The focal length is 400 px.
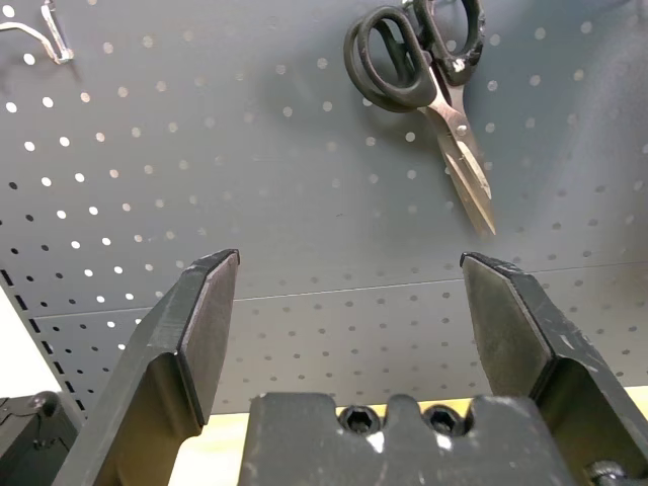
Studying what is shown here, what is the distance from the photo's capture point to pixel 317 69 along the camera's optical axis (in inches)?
9.03

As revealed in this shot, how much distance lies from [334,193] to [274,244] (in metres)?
0.056

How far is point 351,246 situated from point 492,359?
0.601ft

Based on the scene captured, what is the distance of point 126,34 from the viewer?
0.225 meters

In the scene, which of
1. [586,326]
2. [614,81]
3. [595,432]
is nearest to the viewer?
[595,432]

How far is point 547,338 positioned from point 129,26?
252 mm

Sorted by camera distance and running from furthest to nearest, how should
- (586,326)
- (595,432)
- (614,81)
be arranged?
(586,326), (614,81), (595,432)

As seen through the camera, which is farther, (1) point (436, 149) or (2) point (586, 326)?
(2) point (586, 326)

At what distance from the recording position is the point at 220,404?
13.90 inches

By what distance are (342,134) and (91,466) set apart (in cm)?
21.7

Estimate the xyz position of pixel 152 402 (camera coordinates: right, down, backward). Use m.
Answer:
(-0.032, 0.030, -0.075)

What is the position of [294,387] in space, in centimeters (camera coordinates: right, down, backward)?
(-2.4, 12.2, -34.0)

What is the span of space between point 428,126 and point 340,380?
0.698 feet

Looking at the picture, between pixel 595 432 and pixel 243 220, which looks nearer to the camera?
pixel 595 432

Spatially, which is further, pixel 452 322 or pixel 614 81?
pixel 452 322

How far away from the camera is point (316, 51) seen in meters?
0.225

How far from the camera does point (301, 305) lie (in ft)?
0.994

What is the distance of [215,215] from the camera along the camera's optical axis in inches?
10.73

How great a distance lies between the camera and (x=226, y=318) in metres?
0.112

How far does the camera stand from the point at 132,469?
67mm

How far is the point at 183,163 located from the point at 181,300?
186mm

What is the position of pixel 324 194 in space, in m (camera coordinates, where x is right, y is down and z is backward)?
(0.001, -0.032, -0.263)

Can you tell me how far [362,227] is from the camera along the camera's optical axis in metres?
0.272
